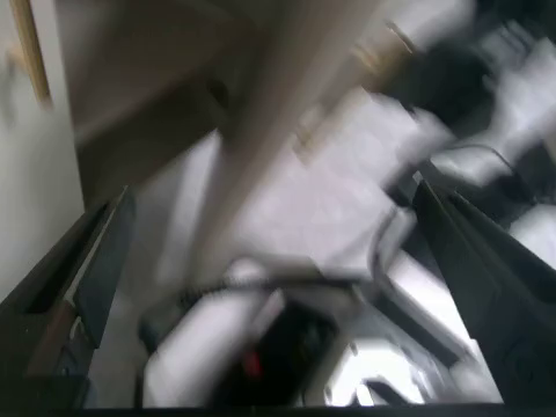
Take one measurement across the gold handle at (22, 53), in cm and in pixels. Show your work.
Actual size ≈ 1.9 cm
Opposite edges: (10, 56), (39, 49)
Apparent size = √((39 - 10)² + (56 - 49)²) = 30 px
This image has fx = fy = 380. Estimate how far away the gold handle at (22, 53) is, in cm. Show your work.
Depth = focal length · actual size / apparent size = 380 · 1.9 / 30 = 24.1 cm
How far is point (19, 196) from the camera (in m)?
0.393
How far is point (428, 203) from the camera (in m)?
0.123
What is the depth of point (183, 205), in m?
0.914
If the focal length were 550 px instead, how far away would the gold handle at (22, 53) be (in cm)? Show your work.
Depth = focal length · actual size / apparent size = 550 · 1.9 / 30 = 34.8 cm
